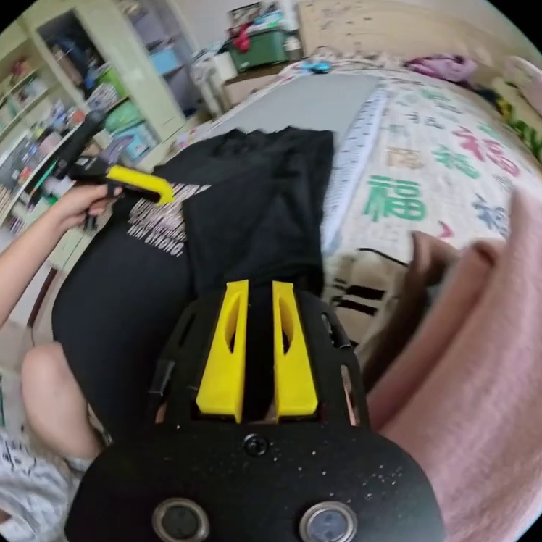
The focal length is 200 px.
* **the spot at (231, 125) depth from viewpoint:** 638mm
* **proximity winner the spot at (191, 111) vs the spot at (351, 118):** the spot at (351, 118)
* **the spot at (162, 321) camera depth:** 258mm
* **the spot at (174, 146)-the spot at (438, 303) closer to camera:** the spot at (438, 303)
* **measured depth of the spot at (401, 297):** 158mm
* **3D dist the spot at (401, 297) to the spot at (191, 111):** 3402mm
